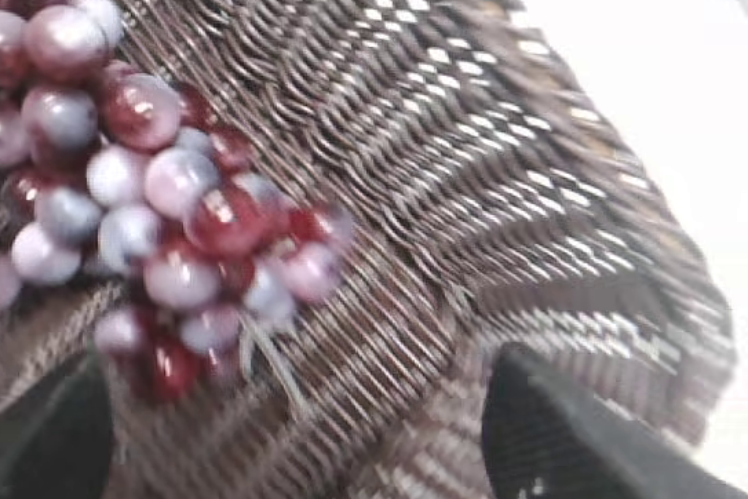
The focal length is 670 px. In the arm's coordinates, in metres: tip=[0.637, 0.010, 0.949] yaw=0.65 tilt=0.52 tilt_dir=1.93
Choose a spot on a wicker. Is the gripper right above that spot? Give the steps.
Wicker: pixel (394, 87)
Spot straight below the gripper: (261, 372)
Offset right in the picture ≈ 0.034 m
Offset up in the picture ≈ 0.077 m
Picture right, in the arm's axes = (cos(yaw), sin(yaw)) = (cos(0.65), sin(0.65)) = (0.796, 0.605)
Picture up, in the arm's axes = (-sin(yaw), cos(yaw)) = (-0.605, 0.796)
Move = offset right × picture right + offset up × picture up = 0.034 × (0.796, 0.605) + 0.077 × (-0.605, 0.796) = (-0.020, 0.082) m
Target = tip + move = (0.637, 0.010) + (-0.020, 0.082) = (0.617, 0.092) m
Distance to move = √((-0.020)² + 0.082²) = 0.084 m
Lined up (within 0.02 m)? 0.084 ≥ 0.02, so no
